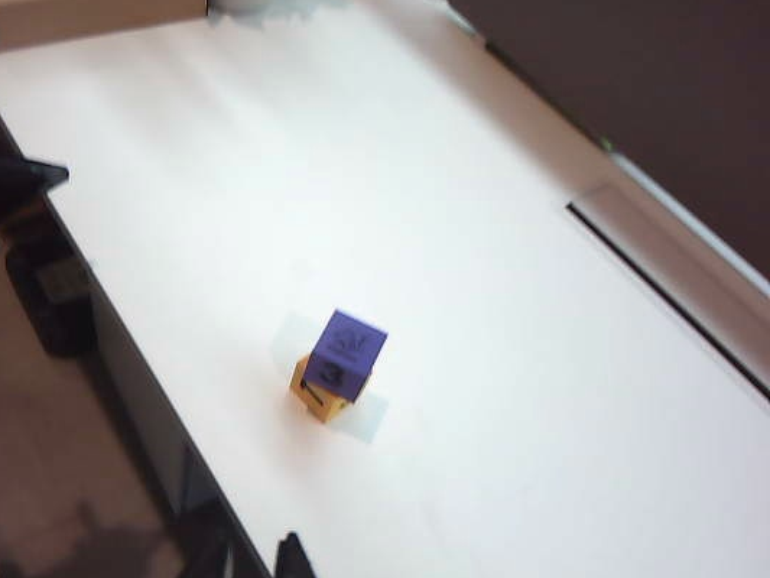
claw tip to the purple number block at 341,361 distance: 0.437 m.
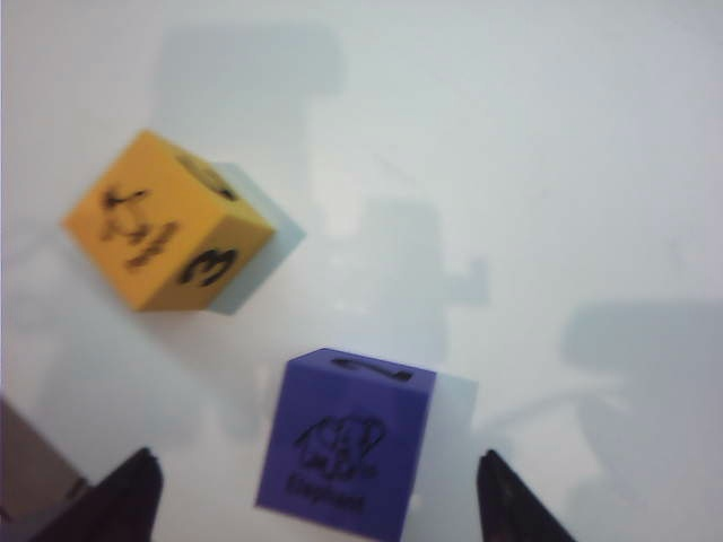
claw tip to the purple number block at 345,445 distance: 0.080 m.
